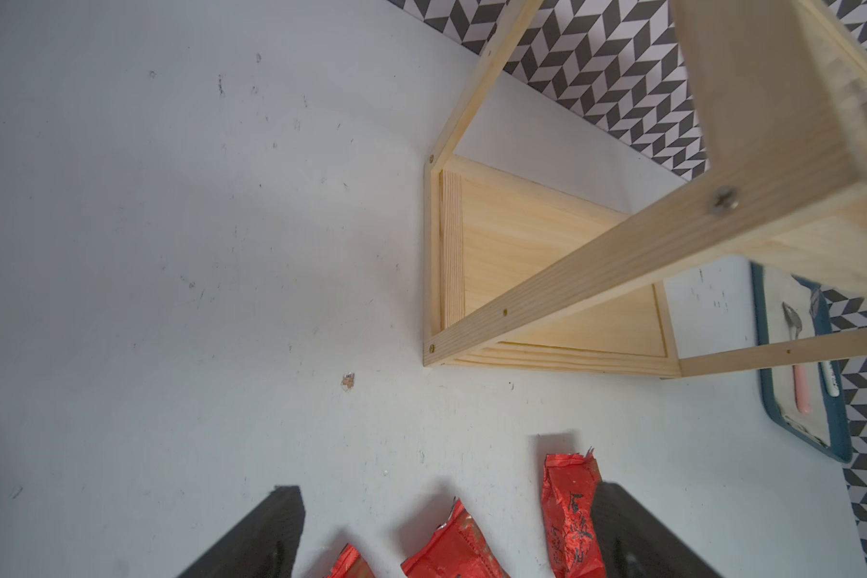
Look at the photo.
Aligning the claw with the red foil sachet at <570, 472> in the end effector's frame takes 11.8cm to the right and 15.5cm down.
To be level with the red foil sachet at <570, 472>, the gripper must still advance 12.8cm.
